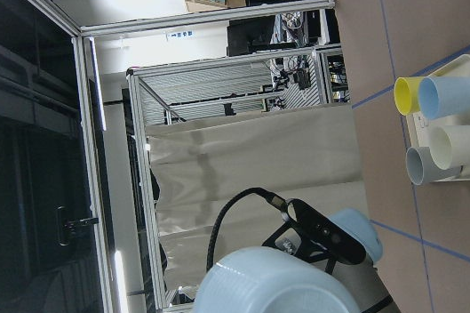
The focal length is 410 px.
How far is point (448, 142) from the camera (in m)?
0.70
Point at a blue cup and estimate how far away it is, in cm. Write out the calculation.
Location: (444, 95)
Opposite edges: (450, 76), (450, 115)
Size in pixels = 115 - 76 = 39 px
True size ~ 6.6 cm
Depth = focal length * true size / size in pixels = 410 * 6.6 / 39 = 69.4 cm
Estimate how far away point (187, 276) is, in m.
1.97
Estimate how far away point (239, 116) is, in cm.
200.1
